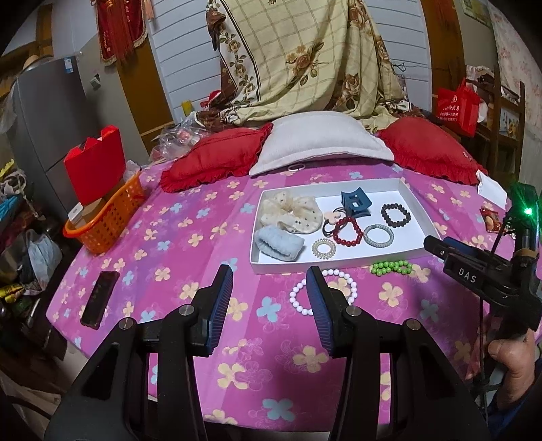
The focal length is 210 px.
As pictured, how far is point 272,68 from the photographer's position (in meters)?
0.871

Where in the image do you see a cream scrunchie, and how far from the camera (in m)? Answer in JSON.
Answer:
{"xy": [291, 211], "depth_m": 0.411}

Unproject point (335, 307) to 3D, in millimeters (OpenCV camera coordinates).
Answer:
(29, 36, 80)

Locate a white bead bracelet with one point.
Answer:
(342, 275)

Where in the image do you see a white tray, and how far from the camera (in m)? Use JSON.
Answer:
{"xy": [416, 203], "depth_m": 0.353}

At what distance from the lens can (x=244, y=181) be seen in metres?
0.601

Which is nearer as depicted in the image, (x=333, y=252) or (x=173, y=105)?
(x=333, y=252)

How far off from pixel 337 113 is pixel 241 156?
0.376 metres

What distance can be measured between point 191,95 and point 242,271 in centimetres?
125.3

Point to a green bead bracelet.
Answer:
(389,267)

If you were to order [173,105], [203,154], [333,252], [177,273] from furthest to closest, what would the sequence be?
[173,105], [203,154], [177,273], [333,252]

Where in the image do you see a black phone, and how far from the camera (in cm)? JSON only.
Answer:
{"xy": [100, 299], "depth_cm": 34.0}

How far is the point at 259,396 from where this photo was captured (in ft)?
0.637

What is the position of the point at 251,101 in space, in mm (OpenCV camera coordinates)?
(-89, -634, 974)

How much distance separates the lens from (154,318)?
1.000 ft

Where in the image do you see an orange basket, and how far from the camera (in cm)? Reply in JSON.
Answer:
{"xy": [104, 221], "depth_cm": 44.7}

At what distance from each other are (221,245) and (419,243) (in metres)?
0.389

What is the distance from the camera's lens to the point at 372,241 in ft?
1.103

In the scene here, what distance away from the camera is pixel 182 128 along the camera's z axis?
988 mm

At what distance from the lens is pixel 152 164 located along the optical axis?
989mm

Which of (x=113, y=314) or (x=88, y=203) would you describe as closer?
(x=113, y=314)

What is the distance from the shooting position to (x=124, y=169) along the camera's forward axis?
0.534 meters

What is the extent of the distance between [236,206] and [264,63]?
87.8cm
